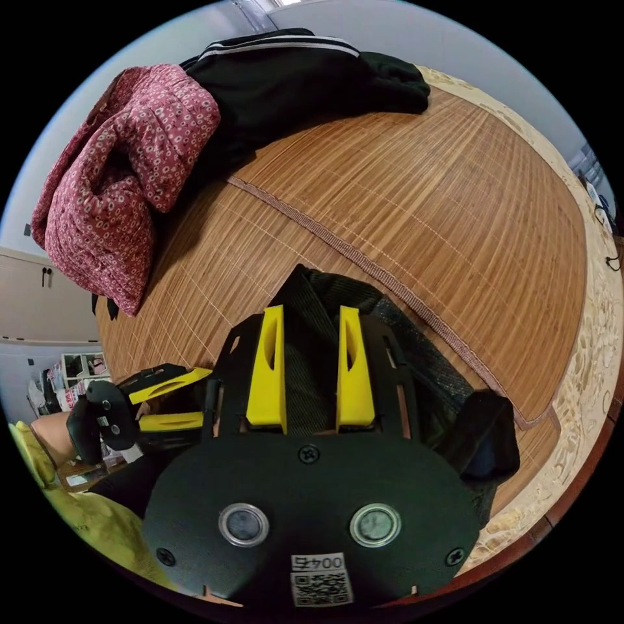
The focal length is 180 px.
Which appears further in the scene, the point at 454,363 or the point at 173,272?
the point at 173,272

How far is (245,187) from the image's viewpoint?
0.227 m

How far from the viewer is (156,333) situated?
26.9 cm

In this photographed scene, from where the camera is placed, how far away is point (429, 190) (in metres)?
0.159

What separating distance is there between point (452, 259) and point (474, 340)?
0.089m

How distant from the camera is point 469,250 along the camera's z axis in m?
0.146

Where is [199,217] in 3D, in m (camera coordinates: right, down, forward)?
(-0.200, -0.173, 0.252)

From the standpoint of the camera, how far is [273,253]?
207 mm

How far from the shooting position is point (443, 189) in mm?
154

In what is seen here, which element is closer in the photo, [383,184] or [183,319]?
[383,184]

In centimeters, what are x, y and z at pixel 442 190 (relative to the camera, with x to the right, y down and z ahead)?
(15.7, -15.2, 15.4)

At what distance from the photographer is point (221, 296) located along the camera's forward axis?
226mm

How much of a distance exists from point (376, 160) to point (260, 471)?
300mm

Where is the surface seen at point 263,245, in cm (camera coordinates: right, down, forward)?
(-6.3, -8.8, 21.1)

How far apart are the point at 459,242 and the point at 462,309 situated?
0.073 metres

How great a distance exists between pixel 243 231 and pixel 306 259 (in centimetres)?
10.5

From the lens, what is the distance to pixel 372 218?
0.176m

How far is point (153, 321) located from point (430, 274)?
459 mm

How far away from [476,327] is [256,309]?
24.9 centimetres

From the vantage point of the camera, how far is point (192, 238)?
0.830ft

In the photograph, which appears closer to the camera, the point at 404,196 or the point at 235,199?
the point at 404,196
